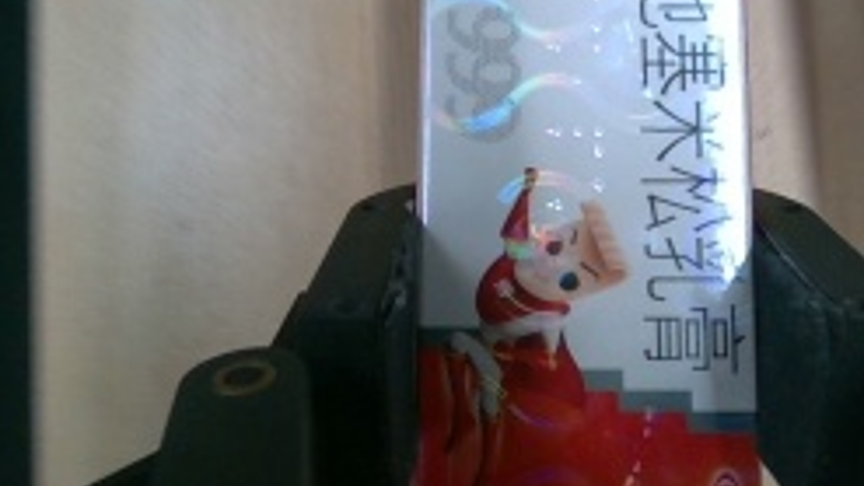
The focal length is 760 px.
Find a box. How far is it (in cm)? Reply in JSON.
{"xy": [585, 190], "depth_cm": 9.2}
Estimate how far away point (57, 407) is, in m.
0.136
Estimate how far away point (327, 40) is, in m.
0.139
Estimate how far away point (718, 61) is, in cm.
9.4
